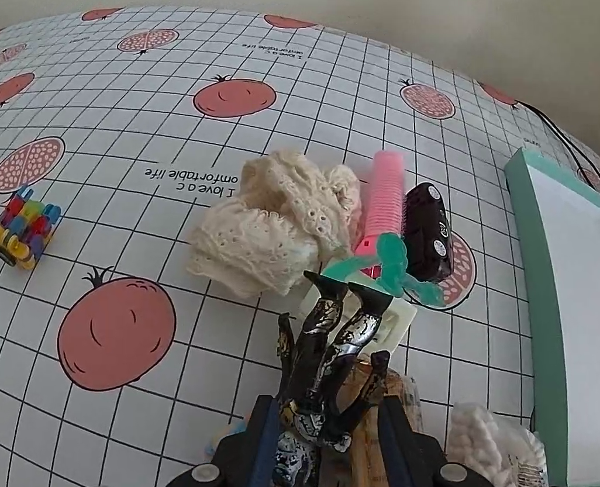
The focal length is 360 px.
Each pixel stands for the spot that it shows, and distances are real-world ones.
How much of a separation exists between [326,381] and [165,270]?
0.399ft

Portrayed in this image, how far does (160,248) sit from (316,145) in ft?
0.481

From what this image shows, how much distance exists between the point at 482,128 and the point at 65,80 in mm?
468

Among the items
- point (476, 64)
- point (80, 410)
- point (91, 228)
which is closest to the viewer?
point (80, 410)

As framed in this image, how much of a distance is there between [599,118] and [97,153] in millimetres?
857

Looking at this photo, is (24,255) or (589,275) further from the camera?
(589,275)

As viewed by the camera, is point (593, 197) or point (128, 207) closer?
point (128, 207)

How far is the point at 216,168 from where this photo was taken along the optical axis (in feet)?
0.825

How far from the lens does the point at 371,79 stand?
0.380m

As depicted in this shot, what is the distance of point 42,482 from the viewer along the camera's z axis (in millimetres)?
118

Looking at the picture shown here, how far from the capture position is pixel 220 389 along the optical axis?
0.169 m

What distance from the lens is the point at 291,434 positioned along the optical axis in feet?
0.392

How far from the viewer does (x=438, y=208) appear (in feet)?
0.796

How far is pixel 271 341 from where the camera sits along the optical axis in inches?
7.38

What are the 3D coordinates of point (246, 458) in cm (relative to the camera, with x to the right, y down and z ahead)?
(-1.3, 4.9, 7.2)

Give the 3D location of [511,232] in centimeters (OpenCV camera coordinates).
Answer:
(18.7, -1.7, 28.4)

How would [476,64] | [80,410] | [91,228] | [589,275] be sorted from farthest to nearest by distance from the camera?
[476,64] > [589,275] > [91,228] > [80,410]

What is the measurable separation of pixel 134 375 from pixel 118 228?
9.5 cm

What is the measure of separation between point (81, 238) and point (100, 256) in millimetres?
22

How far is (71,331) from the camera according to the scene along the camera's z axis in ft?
0.554

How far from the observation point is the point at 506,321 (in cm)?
22.9

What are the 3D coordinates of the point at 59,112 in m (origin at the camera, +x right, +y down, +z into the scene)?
(-0.221, -0.135, 0.267)
